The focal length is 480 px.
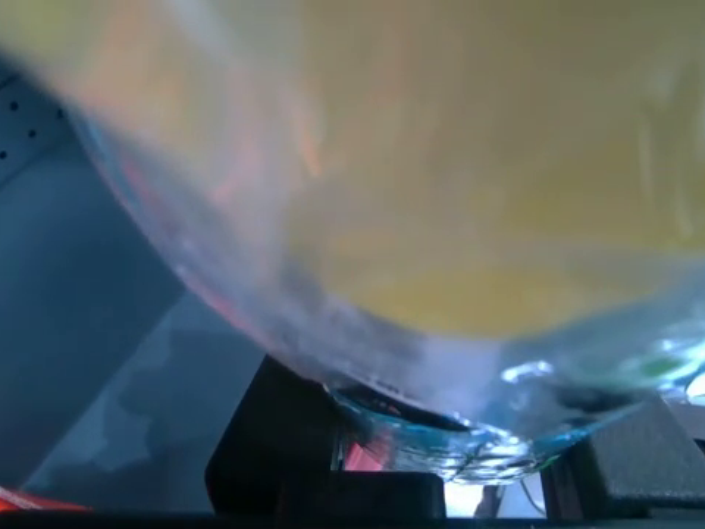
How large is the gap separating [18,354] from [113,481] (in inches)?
3.60

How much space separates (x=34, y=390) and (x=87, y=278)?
0.07m

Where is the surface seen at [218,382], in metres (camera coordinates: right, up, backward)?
(-0.076, -0.067, -0.284)

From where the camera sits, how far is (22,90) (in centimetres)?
32.7

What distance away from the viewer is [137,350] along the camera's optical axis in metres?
0.29

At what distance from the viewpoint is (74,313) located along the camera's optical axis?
0.30 meters

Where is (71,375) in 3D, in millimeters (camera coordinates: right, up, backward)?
(-152, -60, -278)

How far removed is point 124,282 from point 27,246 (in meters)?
0.07

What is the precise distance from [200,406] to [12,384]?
9.7cm

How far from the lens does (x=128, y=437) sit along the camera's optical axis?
0.859 feet

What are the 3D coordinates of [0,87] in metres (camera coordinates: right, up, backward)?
(-0.212, 0.107, -0.316)

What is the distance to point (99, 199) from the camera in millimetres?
348

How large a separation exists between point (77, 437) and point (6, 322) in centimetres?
8.4

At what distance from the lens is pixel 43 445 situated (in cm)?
25.8

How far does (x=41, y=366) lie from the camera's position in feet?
0.92

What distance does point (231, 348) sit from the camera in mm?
297

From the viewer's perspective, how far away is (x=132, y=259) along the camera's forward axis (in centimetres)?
32.3

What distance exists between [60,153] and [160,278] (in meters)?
0.13
